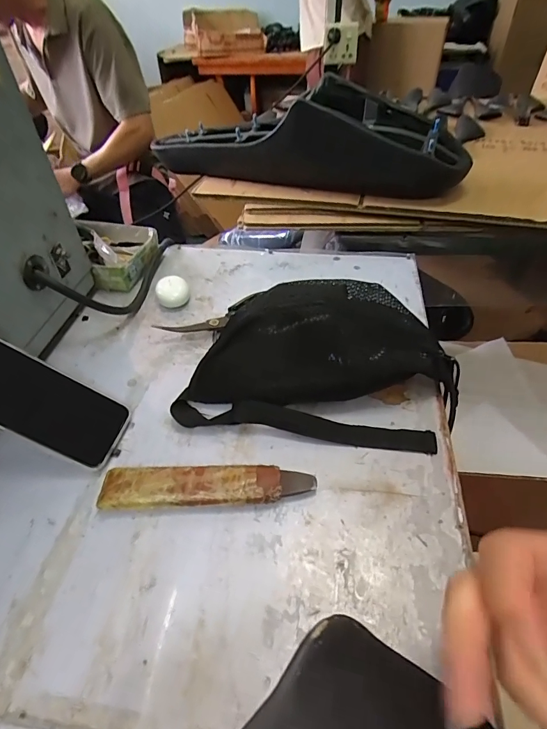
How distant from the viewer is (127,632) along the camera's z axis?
295 mm

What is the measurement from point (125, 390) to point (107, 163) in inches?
39.37

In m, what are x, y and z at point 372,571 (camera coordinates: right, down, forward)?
(0.077, 0.163, 0.318)

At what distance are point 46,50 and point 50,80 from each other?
8.2 cm

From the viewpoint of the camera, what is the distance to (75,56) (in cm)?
111.7

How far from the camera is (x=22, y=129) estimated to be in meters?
0.440

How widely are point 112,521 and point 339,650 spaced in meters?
0.232

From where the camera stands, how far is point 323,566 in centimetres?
32.3

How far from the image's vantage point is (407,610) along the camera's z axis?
0.299 metres

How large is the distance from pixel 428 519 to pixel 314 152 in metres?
0.551

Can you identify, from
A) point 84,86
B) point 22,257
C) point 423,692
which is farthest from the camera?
point 84,86

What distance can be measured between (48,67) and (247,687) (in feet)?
5.071

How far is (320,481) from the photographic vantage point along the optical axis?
37.1cm

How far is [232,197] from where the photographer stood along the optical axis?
2.293 ft

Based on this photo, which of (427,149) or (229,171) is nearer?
(427,149)

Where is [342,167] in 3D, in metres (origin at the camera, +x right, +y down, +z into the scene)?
(0.111, -0.317, 0.647)

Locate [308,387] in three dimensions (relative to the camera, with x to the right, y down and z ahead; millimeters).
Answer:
(35, 23, 412)

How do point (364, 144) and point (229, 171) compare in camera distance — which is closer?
point (364, 144)

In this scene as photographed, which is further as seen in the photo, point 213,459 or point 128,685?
point 213,459

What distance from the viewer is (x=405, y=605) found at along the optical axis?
30.2cm

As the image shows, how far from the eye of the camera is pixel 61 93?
1.211 meters

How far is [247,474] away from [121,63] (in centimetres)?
127.7

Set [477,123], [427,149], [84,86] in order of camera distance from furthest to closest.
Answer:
[84,86], [477,123], [427,149]
